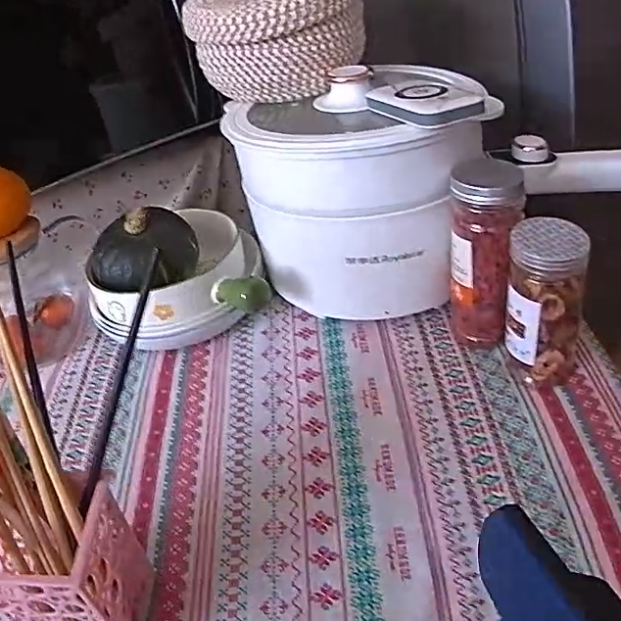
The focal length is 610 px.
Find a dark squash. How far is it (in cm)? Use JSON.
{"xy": [118, 264], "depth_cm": 52.6}
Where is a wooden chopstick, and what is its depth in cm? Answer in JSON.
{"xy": [41, 459], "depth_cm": 31.4}
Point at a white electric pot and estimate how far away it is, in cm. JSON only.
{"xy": [346, 194], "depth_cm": 43.8}
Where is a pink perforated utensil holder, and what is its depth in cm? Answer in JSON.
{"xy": [90, 614], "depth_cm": 29.0}
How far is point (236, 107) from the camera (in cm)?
53.8
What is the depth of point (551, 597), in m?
0.080
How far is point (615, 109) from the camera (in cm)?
55.5
